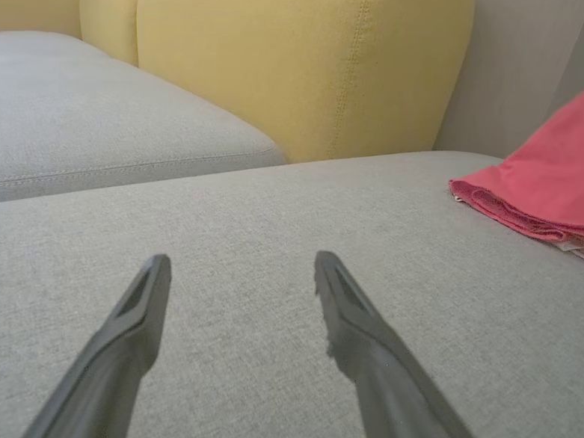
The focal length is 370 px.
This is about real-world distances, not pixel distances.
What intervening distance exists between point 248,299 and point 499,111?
2.308 ft

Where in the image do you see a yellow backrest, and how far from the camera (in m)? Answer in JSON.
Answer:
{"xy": [300, 52], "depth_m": 0.641}

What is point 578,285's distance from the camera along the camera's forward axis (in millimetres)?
274

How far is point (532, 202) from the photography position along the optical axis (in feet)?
1.093

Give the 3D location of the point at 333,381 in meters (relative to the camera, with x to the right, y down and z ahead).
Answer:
(0.018, 0.072, 0.162)

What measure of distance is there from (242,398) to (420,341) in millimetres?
99

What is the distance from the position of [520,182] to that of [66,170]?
1.625ft

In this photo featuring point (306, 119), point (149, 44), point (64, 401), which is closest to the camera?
point (64, 401)

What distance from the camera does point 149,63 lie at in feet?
4.102

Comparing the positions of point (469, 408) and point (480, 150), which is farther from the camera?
point (480, 150)

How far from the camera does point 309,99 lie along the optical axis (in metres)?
0.644

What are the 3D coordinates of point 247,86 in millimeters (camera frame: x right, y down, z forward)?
(-94, -280, 777)

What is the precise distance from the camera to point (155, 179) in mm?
504

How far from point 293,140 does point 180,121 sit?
0.691ft

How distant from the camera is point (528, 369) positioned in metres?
0.192

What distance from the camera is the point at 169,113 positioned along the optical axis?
2.018 feet

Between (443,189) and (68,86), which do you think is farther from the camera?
(68,86)

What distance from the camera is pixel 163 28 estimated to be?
1.113 meters
